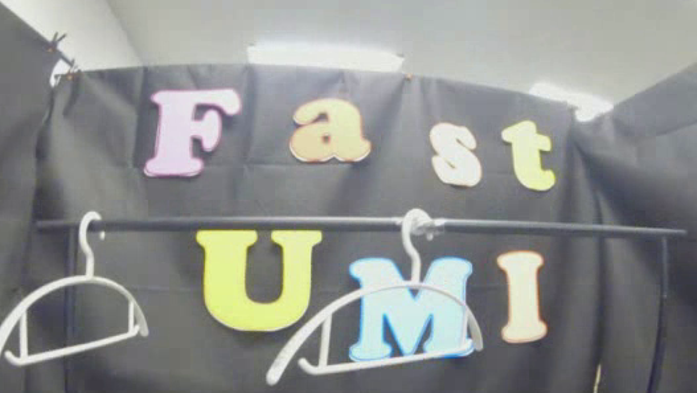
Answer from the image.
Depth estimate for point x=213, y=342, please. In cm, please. Approx. 100.5cm
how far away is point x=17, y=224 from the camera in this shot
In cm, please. Approx. 92.5cm
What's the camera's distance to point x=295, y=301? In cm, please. Approx. 108.7cm
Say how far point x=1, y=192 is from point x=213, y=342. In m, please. Approx. 0.770m
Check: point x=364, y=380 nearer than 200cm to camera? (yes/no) Yes
